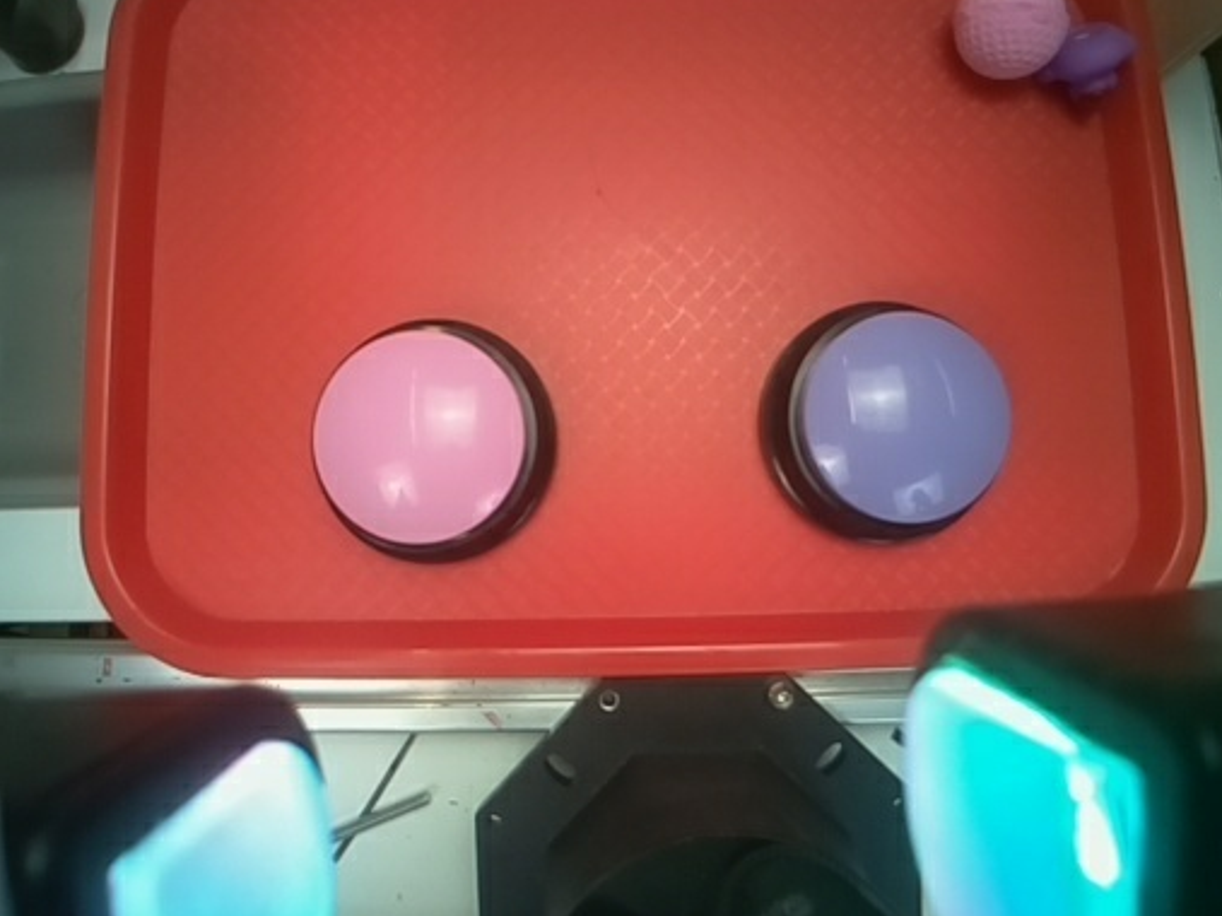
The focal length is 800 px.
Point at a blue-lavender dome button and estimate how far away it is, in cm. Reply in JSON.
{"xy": [900, 418], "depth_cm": 26.8}
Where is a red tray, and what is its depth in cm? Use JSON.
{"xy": [618, 121], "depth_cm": 31.4}
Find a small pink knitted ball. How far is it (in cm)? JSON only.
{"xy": [1013, 18], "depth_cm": 28.7}
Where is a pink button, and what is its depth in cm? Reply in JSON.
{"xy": [425, 439], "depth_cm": 26.3}
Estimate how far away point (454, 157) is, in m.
0.311
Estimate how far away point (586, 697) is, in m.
0.275
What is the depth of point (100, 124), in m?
0.300
